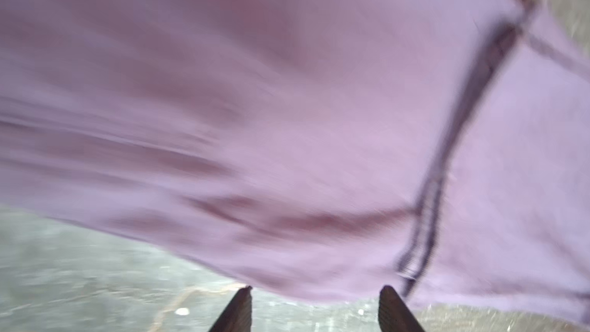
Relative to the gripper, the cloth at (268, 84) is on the left.
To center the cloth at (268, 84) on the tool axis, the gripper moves 3 cm left and 5 cm up.
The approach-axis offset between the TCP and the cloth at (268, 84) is 10 cm.
